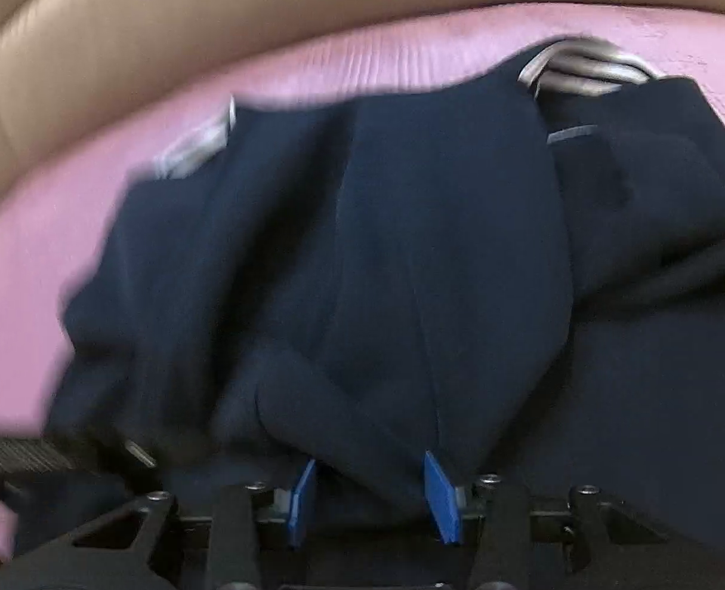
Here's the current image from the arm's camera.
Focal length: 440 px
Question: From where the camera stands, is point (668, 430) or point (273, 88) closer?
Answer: point (668, 430)

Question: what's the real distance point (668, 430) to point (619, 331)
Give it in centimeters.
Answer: ~5.9 cm

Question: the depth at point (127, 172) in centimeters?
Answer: ~56.5 cm

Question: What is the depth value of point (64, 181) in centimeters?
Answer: ~69.0 cm

